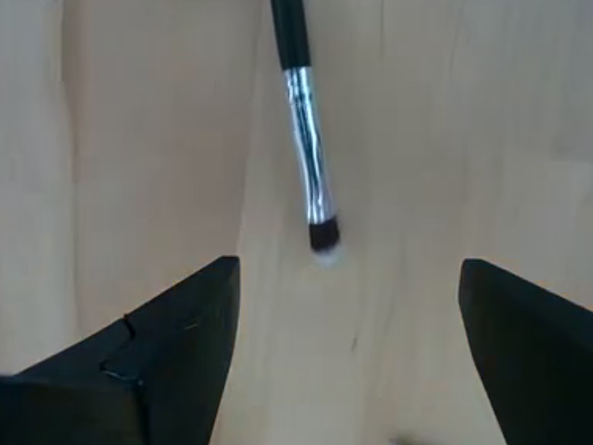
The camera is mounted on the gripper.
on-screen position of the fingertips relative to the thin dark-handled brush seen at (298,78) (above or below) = below
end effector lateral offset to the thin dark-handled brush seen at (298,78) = 0.4 inches to the left
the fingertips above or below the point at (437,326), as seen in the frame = above
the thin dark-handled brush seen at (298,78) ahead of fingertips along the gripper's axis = 1.4 inches
